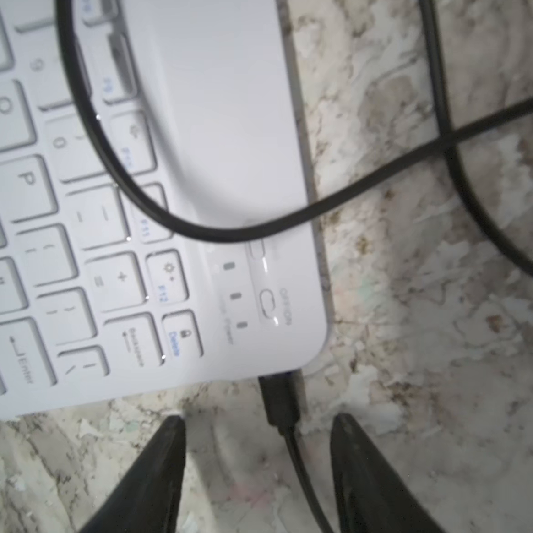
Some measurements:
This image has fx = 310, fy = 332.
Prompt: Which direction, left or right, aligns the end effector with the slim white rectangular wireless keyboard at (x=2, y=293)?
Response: The answer is left.

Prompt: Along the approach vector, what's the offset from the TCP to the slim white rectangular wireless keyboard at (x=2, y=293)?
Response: Looks like 0.012 m.

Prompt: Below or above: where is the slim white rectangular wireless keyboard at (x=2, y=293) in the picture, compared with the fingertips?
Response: The slim white rectangular wireless keyboard at (x=2, y=293) appears above the fingertips in the picture.

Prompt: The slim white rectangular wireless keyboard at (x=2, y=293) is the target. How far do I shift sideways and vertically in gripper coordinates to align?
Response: Shift 0.073 m left and 0.040 m up.

